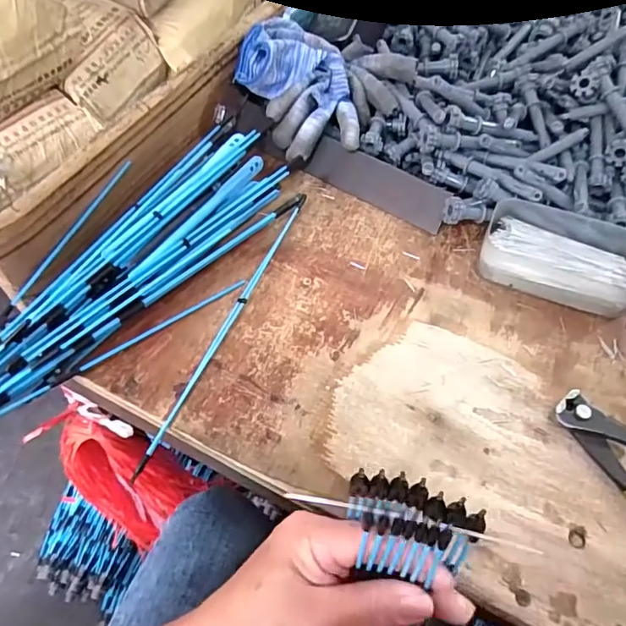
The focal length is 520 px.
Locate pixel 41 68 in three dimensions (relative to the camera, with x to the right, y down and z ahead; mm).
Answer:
(-723, -653, 1382)

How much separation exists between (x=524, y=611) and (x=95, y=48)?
1.78 meters

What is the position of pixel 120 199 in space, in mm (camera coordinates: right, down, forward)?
(-147, -87, 397)

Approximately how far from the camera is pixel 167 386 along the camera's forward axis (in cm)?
35.6

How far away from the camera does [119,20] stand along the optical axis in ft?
5.42

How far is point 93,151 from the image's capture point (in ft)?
1.19

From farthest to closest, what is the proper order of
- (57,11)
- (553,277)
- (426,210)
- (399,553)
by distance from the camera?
(57,11) → (426,210) → (553,277) → (399,553)

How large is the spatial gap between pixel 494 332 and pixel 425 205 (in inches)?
4.93

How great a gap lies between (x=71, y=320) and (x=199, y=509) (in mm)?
199

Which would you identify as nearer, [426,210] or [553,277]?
[553,277]

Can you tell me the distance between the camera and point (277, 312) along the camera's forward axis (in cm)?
39.5

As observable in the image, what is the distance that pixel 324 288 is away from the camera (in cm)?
41.0

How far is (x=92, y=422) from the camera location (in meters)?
0.46

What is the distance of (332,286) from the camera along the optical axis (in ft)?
1.35

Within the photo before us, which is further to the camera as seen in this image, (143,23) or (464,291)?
(143,23)

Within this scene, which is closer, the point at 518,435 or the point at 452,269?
the point at 518,435

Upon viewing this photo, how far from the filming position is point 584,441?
339 mm

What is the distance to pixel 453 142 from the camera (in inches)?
17.33

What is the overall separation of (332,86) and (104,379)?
321 mm

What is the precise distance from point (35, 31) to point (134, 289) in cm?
132.8

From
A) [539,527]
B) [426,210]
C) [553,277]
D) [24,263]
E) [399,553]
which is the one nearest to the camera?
[399,553]

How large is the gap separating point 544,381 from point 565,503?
84 mm

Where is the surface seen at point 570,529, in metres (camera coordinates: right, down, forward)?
(0.155, 0.130, 0.311)
